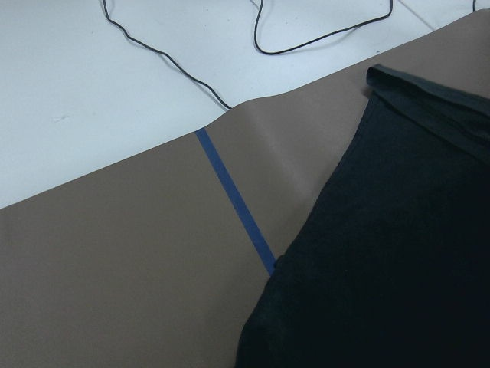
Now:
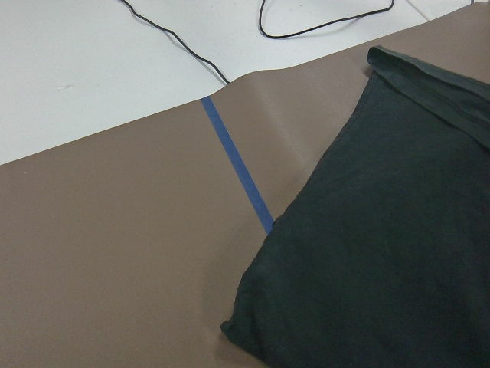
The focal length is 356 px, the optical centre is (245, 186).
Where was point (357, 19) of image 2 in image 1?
[356, 29]
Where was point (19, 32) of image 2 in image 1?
[14, 62]
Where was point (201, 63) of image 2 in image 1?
[197, 85]
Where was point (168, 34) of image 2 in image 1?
[162, 56]
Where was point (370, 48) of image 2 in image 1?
[369, 68]
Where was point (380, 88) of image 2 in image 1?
[381, 110]
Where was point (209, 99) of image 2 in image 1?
[204, 131]
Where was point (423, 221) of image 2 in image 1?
[431, 256]
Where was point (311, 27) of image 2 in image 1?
[308, 41]
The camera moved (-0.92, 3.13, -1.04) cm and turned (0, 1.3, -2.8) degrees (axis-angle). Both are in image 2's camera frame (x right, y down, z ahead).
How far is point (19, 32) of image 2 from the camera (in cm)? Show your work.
In image 1: (14, 62)
Lens distortion: small
Without the rotation = (14, 62) rotated by (0, -1.3, 2.8) degrees = (9, 49)
Parallax in y = 49 - 32 = 17 px
Pixels from centre = 49 - 186 = -137 px
Depth = (focal length * move down - pixels from centre * move ahead) / parallax = (356 * 3.13 - (-137) * (-1.04)) / 17 = (1114.28 - 142.48) / 17 = 971.8 / 17 = 57.2 cm
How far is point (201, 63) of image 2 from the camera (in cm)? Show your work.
In image 1: (197, 85)
Lens distortion: small
Without the rotation = (197, 85) rotated by (0, -1.3, 2.8) degrees = (194, 82)
Parallax in y = 82 - 63 = 19 px
Pixels from centre = 82 - 186 = -104 px
Depth = (focal length * move down - pixels from centre * move ahead) / parallax = (356 * 3.13 - (-104) * (-1.04)) / 19 = (1114.28 - 108.16) / 19 = 1006.12 / 19 = 53.0 cm
